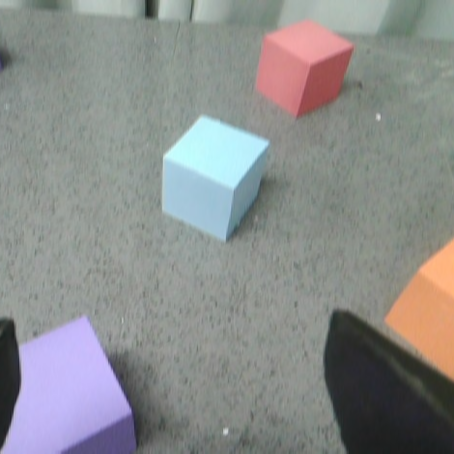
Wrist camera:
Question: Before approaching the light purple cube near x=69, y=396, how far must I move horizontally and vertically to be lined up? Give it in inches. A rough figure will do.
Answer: Left 2 inches, down 4 inches

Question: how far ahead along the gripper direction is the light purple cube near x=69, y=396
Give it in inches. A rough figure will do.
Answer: 4 inches

